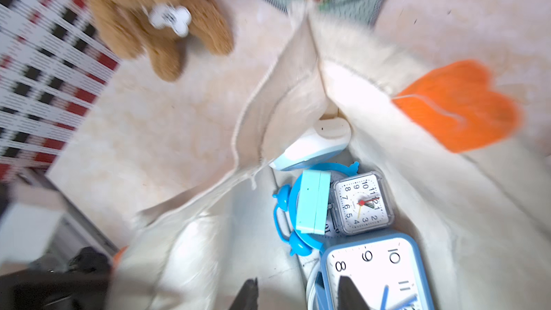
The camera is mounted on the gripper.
Prompt: Planning a pinch grasp on the teal box: how wide is it? Report lengths in centimeters. Reply in plain English.
Response: The physical width of the teal box comes out to 3 centimeters.

